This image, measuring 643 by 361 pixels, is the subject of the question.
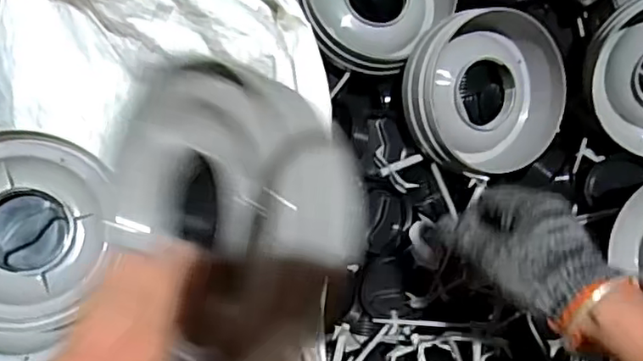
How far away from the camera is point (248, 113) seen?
0.289 metres

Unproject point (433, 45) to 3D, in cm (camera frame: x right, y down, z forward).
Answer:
(10.4, -12.4, 56.1)

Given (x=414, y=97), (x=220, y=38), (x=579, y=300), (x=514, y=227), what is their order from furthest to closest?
(x=414, y=97) > (x=220, y=38) > (x=514, y=227) > (x=579, y=300)

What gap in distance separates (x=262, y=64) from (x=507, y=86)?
0.912ft

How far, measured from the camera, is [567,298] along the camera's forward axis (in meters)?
0.346

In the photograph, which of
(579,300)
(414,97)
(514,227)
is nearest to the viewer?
(579,300)

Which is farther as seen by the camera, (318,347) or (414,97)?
(414,97)

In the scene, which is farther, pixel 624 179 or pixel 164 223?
pixel 624 179

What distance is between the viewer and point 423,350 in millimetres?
570

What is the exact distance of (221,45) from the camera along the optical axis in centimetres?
48.6

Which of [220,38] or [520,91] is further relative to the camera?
[520,91]

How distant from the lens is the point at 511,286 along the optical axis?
1.215ft

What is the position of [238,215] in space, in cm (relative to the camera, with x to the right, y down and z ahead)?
(-4.0, 1.8, 29.9)

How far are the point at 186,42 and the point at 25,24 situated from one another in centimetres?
19.6

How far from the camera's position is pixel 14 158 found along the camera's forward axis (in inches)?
20.06

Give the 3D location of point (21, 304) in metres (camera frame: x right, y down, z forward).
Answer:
(-0.240, 0.101, 0.499)

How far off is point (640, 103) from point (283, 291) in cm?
47.7

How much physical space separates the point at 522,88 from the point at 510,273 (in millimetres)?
313

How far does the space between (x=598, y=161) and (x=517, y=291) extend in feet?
0.999

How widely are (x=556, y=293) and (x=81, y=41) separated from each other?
47.4 cm

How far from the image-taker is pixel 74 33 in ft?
1.935

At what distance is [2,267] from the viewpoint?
0.512 m

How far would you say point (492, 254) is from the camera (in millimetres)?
384
